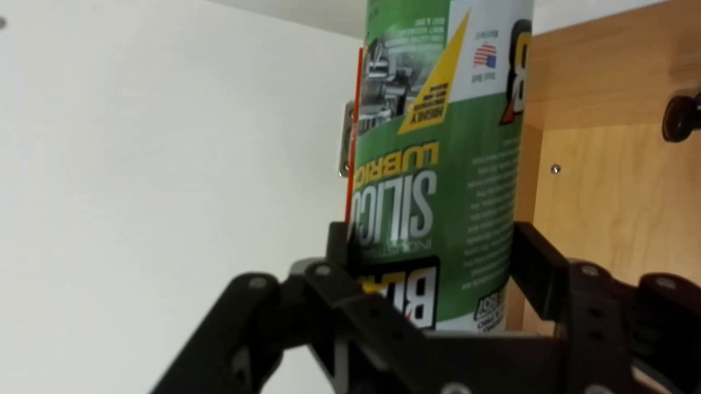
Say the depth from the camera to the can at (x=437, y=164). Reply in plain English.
From the viewpoint of this photo, the can at (x=437, y=164) is 13.1 centimeters away.
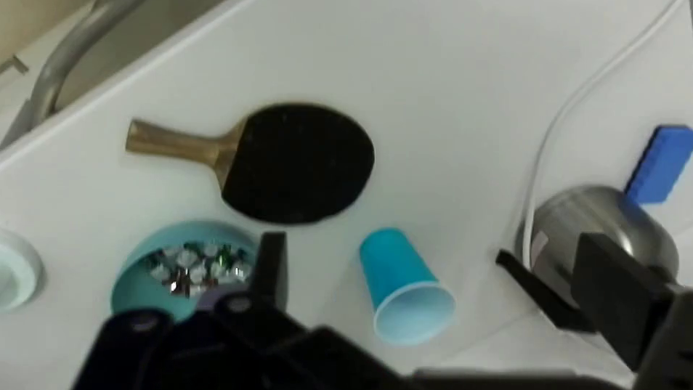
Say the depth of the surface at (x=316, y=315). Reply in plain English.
From the viewpoint of this photo, the surface at (x=316, y=315) is 67.9 centimeters away.
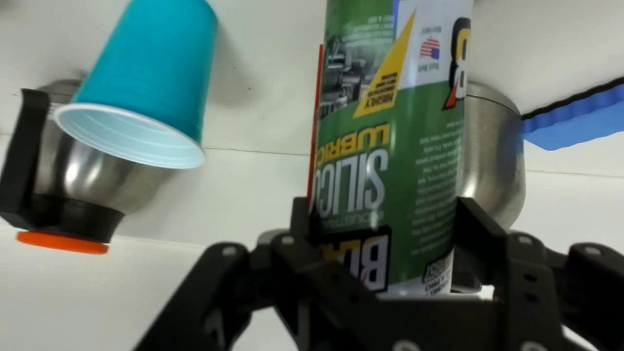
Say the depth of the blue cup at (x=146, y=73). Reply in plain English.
From the viewpoint of this photo, the blue cup at (x=146, y=73) is 21.9 centimeters away.
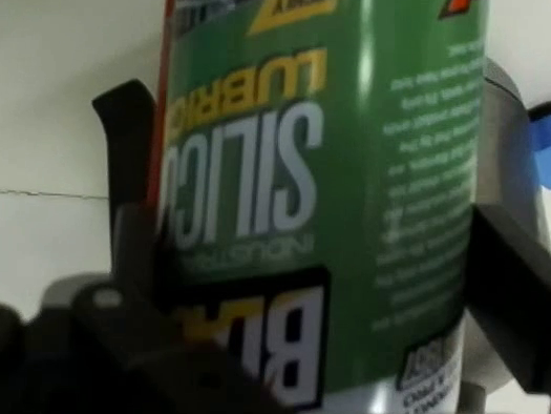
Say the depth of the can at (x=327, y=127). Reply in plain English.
From the viewpoint of this photo, the can at (x=327, y=127) is 13.0 centimeters away.
